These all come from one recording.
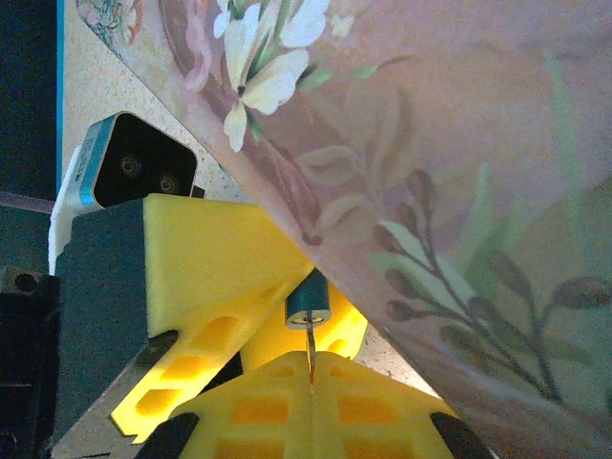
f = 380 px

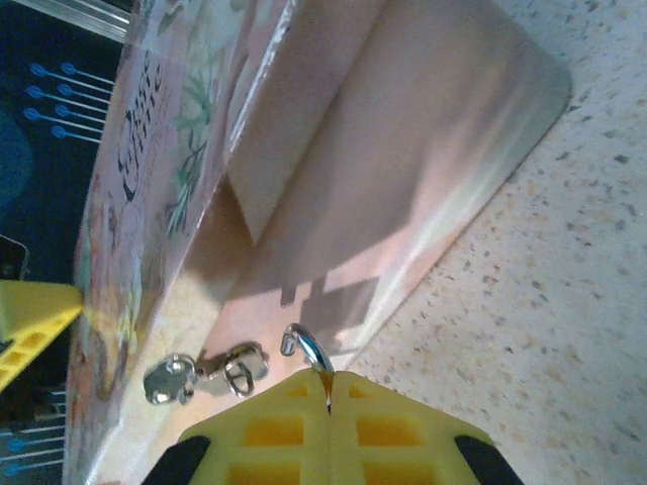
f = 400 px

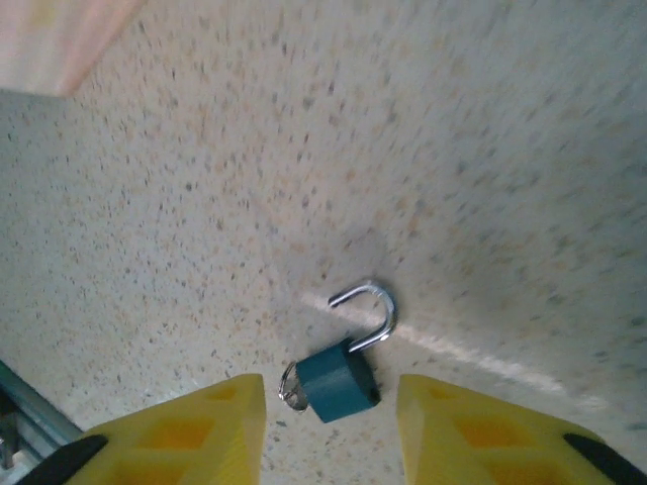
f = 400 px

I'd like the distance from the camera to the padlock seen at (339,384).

The padlock seen at (339,384) sits about 13.6 centimetres away.

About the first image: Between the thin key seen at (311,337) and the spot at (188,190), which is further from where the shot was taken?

The spot at (188,190) lies farther out.

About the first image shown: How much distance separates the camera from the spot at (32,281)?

The camera is 11.6 centimetres from the spot at (32,281).

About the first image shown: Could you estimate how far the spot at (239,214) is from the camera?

Somewhere near 8.7 centimetres.

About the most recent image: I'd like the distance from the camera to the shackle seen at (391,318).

13.2 centimetres from the camera.

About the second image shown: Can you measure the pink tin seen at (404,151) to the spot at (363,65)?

I'd say 2.5 centimetres.

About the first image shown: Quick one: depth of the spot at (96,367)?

Close to 7.6 centimetres.

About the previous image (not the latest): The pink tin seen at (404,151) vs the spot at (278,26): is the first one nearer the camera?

nope

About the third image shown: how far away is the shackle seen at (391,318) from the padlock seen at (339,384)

Looks like 2.9 centimetres.

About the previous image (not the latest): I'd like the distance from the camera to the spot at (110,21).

Around 68.5 centimetres.

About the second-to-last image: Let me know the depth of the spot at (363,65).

The spot at (363,65) sits about 7.5 centimetres away.

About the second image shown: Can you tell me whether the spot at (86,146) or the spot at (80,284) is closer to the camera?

I'd say the spot at (80,284).

